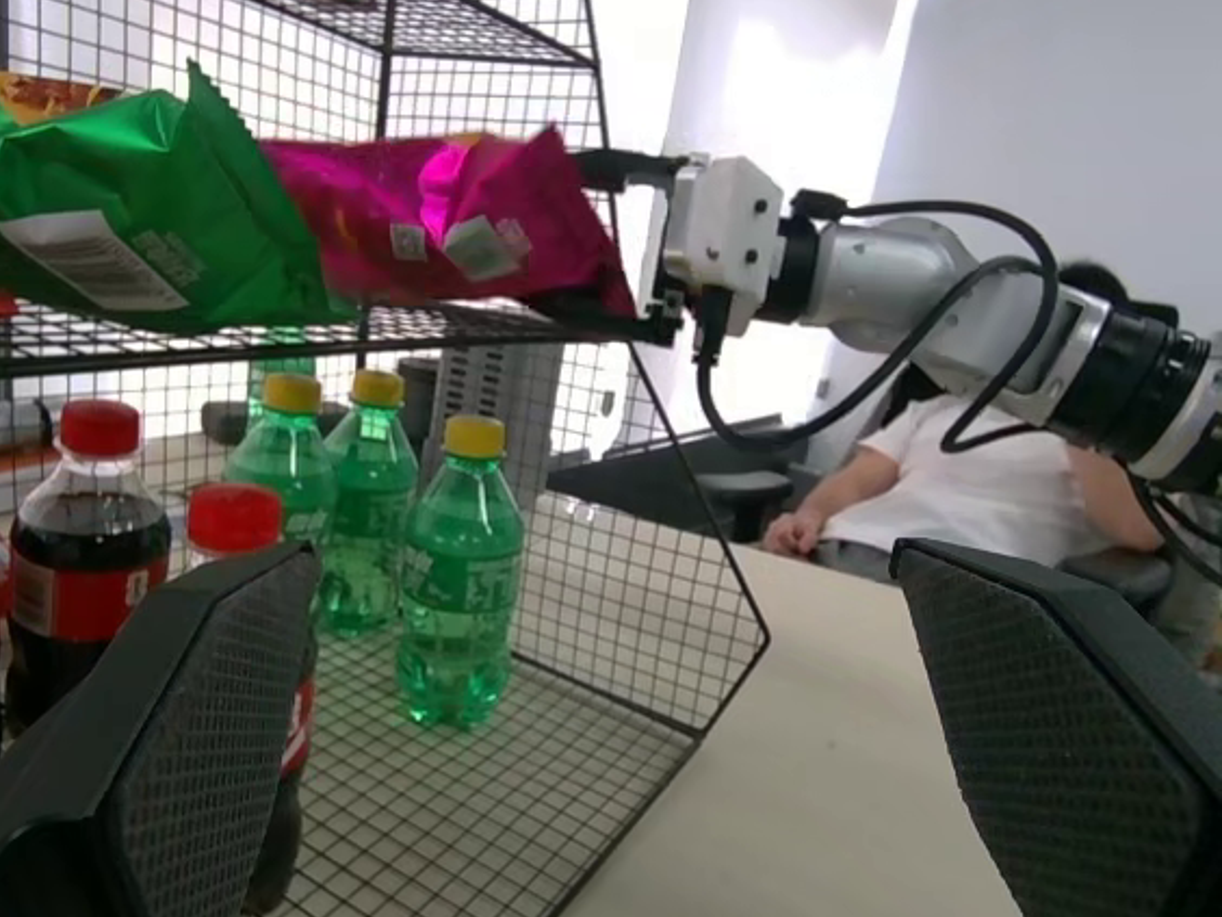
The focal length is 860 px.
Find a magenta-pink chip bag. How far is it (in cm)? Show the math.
Pixel: (458, 217)
Opposite edges: (444, 140), (451, 298)
Apparent size = √((451 - 444)² + (298 - 140)²) = 158 px
Actual size ≈ 4.9 cm
Distance = focal length × actual size / apparent size = 860 × 4.9 / 158 = 26.7 cm
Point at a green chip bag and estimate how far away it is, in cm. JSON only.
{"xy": [83, 198], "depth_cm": 17.0}
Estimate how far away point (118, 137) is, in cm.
16.6
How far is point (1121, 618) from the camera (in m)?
0.073
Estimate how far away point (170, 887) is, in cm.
6.4
